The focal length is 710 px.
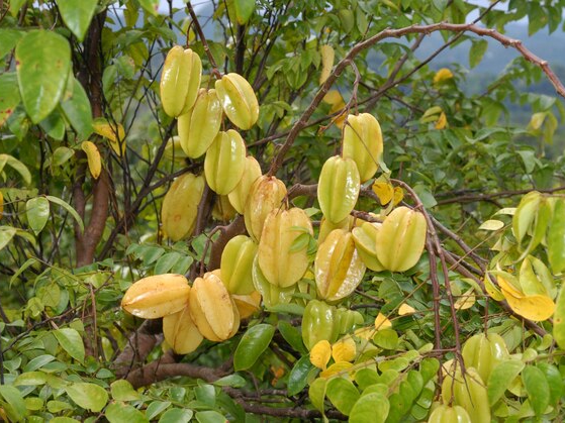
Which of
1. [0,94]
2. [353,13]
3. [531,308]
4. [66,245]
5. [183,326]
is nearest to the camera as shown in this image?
[0,94]

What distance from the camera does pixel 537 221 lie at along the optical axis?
87cm

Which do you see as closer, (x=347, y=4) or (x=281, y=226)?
(x=281, y=226)

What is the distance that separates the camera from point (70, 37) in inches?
66.2

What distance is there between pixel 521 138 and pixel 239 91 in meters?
8.38

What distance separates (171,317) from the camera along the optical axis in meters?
1.42

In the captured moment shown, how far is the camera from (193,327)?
1.43 metres

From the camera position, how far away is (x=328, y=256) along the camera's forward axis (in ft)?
3.73

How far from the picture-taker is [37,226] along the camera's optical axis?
1212 mm

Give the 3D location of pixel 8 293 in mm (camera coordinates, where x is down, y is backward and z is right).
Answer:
(423, -3633, -1414)

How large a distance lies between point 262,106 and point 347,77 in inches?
18.1

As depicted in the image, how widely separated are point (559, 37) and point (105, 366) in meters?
80.3

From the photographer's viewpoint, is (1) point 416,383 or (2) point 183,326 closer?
(1) point 416,383

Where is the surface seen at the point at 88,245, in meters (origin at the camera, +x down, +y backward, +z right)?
(0.10, -2.03, -0.56)

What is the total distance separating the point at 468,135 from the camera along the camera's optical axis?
2.38 metres

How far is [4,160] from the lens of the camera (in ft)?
3.48

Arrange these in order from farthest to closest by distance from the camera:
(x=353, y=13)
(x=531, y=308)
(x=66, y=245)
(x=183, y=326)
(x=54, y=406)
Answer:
1. (x=66, y=245)
2. (x=353, y=13)
3. (x=183, y=326)
4. (x=54, y=406)
5. (x=531, y=308)

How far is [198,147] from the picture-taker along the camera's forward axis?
1293 millimetres

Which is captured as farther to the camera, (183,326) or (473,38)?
(473,38)

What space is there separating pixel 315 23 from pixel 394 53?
0.26m

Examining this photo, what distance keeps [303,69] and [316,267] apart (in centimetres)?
83

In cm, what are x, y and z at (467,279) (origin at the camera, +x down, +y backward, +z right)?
(10, -108, 28)

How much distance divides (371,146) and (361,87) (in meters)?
1.43
